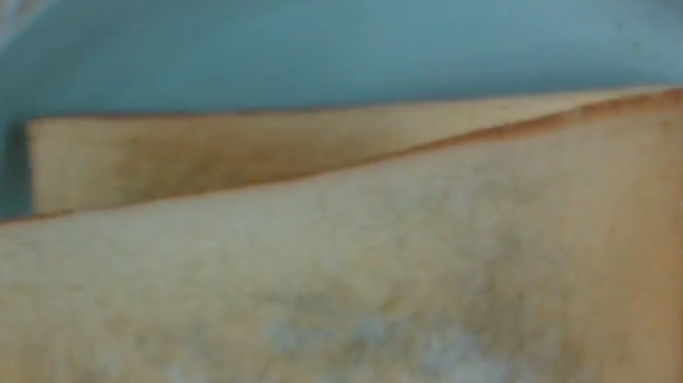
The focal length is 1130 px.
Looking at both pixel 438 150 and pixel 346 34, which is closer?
pixel 438 150

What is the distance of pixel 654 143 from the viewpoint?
112 mm

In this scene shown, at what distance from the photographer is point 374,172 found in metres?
0.124

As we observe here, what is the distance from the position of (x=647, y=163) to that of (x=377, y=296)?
0.104 ft

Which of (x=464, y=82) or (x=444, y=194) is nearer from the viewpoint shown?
(x=444, y=194)

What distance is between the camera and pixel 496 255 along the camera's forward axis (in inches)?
4.70

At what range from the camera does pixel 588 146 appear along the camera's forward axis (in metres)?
0.115

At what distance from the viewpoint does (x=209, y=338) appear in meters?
0.136

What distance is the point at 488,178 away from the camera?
4.68 inches

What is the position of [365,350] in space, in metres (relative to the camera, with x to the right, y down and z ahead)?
(0.003, 0.018, 0.127)

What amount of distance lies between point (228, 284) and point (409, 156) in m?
0.028

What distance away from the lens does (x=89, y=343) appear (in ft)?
0.466

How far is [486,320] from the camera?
0.120 m

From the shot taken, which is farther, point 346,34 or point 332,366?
point 346,34

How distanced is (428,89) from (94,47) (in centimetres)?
6.2

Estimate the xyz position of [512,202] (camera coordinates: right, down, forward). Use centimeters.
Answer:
(1.7, 0.1, 11.8)

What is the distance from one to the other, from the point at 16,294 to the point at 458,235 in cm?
6.0

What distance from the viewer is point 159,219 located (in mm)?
137

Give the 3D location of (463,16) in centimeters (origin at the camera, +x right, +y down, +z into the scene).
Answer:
(2.1, -3.0, 20.3)
